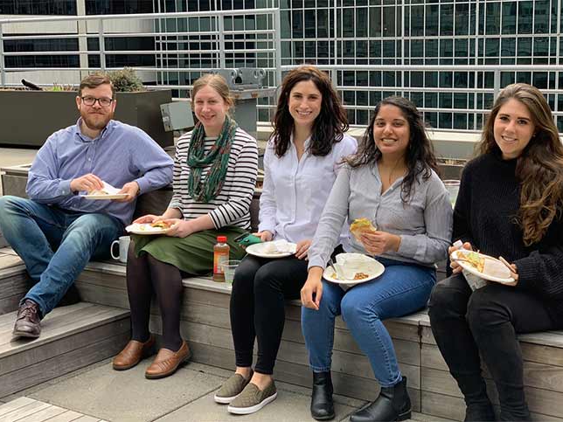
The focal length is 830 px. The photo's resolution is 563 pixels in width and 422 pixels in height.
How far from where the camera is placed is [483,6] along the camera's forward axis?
714 inches

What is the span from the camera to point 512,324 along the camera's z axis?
9.39ft

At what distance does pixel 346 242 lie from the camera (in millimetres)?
3557

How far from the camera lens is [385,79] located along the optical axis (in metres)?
19.4

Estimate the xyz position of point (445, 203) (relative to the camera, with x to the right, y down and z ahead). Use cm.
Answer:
(64, -3, 327)

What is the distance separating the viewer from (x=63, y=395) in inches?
143

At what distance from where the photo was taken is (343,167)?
11.3 feet

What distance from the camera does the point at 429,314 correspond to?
9.91 feet

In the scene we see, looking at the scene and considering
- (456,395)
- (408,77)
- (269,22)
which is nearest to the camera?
(456,395)

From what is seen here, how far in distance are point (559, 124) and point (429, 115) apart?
285 cm

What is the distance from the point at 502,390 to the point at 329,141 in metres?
1.33

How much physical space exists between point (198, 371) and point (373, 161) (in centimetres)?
128

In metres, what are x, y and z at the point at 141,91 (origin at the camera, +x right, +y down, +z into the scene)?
(-1.40, -1.19, 8.30)

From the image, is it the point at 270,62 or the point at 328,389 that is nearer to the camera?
the point at 328,389

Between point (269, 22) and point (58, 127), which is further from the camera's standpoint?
point (269, 22)

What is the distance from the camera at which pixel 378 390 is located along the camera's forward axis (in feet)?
11.0

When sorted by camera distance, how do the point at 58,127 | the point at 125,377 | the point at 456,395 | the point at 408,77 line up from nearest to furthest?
the point at 456,395 → the point at 125,377 → the point at 58,127 → the point at 408,77

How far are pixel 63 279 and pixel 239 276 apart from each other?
972 mm

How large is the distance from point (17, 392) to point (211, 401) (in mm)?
902

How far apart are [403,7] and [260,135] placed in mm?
11092

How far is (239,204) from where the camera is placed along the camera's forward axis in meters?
3.91

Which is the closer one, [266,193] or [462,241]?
[462,241]

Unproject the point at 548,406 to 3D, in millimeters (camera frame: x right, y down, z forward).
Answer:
(947, 694, 2957)
